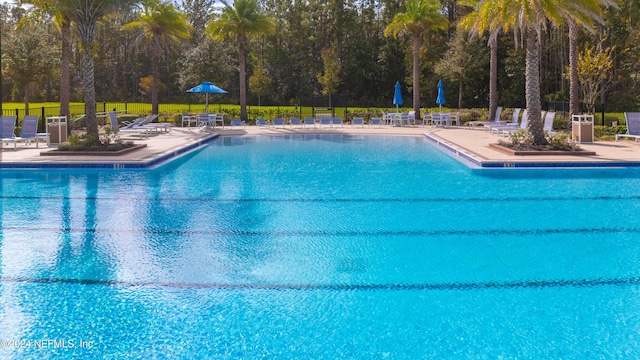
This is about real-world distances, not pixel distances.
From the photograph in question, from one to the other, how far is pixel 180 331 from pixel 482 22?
14.9 metres

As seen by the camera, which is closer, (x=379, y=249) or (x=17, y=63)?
(x=379, y=249)

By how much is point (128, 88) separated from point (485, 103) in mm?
41120

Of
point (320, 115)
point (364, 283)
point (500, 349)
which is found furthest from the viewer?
point (320, 115)

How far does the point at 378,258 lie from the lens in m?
7.25

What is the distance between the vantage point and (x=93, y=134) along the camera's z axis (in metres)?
17.1

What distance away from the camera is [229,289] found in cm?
613

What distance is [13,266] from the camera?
22.7 ft

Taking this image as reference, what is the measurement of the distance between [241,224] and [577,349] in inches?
216

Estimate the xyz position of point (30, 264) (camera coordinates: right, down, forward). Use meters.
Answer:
(-3.48, 1.02, 6.99)

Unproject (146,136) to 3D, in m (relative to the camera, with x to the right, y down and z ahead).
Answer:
(-6.87, -1.72, 23.02)

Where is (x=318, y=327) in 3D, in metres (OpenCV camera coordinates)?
(-0.01, 1.31, 5.18)

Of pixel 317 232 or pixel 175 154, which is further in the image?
pixel 175 154

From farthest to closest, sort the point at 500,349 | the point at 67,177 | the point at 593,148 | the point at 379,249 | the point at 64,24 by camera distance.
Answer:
the point at 64,24 → the point at 593,148 → the point at 67,177 → the point at 379,249 → the point at 500,349

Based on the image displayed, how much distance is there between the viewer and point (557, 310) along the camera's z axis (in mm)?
5516

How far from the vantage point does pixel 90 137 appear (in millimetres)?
17000

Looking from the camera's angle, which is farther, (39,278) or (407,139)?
(407,139)

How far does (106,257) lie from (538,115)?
13.5m

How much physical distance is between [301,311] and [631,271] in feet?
12.9

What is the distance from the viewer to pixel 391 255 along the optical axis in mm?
7379

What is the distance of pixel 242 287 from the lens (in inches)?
244

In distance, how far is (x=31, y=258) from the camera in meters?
7.25

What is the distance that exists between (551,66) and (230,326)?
43.3m
